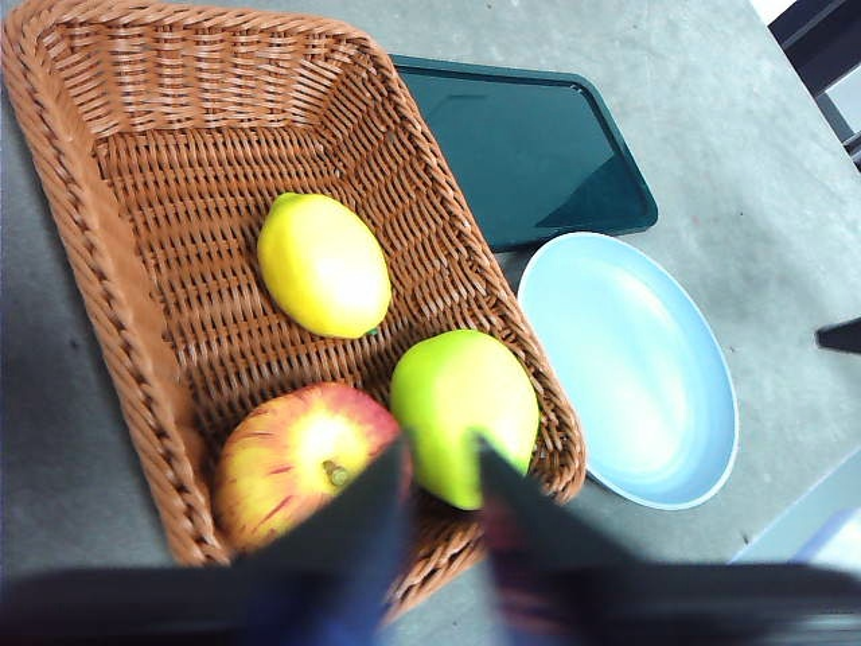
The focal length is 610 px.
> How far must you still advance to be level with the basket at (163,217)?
7.5 inches
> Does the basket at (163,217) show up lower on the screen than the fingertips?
No
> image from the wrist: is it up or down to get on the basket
Up
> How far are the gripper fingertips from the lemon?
6.6 inches
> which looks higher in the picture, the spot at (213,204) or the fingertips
The spot at (213,204)
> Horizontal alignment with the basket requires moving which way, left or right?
Left
